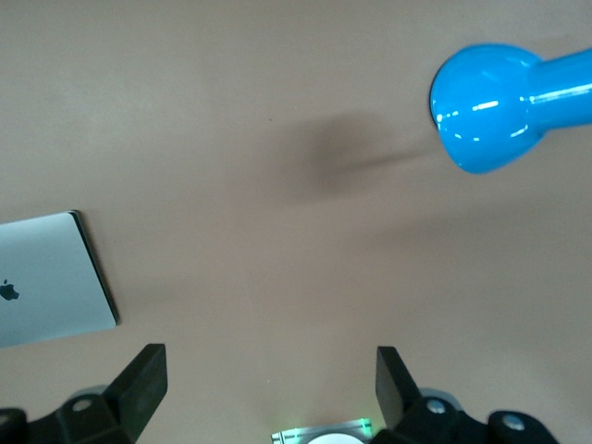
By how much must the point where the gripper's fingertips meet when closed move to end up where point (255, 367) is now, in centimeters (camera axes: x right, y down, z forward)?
(-6.7, 20.5, 49.1)

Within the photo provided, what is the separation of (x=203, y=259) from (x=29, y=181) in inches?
11.57

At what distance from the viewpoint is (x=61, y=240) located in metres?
0.571

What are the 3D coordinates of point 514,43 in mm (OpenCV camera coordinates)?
(319, -265, 523)

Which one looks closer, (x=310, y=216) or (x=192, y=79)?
(x=192, y=79)

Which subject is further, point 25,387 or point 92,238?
point 25,387

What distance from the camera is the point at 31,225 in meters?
0.563

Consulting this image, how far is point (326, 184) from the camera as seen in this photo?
1.868 ft

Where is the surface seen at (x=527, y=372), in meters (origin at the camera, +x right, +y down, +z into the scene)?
(0.439, 0.285, 0.678)

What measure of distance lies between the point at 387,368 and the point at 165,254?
0.527m

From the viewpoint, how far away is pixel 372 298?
62.5 cm

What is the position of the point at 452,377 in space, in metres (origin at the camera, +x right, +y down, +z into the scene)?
(0.294, 0.294, 0.675)

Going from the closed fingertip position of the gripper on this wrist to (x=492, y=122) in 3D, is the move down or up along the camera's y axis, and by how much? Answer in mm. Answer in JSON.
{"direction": "up", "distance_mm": 147}

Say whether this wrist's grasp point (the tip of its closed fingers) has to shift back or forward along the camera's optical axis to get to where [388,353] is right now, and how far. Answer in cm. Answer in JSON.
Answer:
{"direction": "back", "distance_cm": 2.5}

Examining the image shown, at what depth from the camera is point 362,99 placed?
0.537m

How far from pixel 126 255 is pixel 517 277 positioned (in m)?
0.672

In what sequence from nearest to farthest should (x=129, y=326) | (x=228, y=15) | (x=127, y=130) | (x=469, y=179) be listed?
(x=228, y=15) → (x=127, y=130) → (x=469, y=179) → (x=129, y=326)

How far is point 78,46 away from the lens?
1.655 ft

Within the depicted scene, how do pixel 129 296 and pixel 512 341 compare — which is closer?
pixel 129 296

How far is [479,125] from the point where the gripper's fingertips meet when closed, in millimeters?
267

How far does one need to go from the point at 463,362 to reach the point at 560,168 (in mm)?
379

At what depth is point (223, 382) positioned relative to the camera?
26.03 inches

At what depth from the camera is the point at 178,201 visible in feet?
1.864

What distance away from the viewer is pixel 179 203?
0.569 m

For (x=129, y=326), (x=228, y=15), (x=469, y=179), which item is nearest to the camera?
(x=228, y=15)

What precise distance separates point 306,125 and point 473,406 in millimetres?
625

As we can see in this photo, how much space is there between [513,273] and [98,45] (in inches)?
29.66
